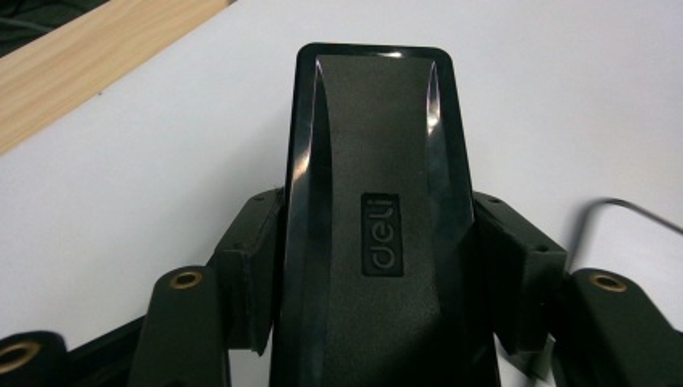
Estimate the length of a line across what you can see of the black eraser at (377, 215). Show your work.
Actual size ≈ 4.4 cm
Endpoints: (287, 215), (472, 215)
Apparent size = 472 - 287 = 185 px
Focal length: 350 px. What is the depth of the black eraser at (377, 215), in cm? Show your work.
Depth = focal length × actual size / apparent size = 350 × 4.4 / 185 = 8.3 cm
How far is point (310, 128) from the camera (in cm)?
9.1
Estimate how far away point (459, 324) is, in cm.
7.2
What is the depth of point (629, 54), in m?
0.257
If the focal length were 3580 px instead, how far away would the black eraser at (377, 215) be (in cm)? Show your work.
Depth = focal length × actual size / apparent size = 3580 × 4.4 / 185 = 85.1 cm
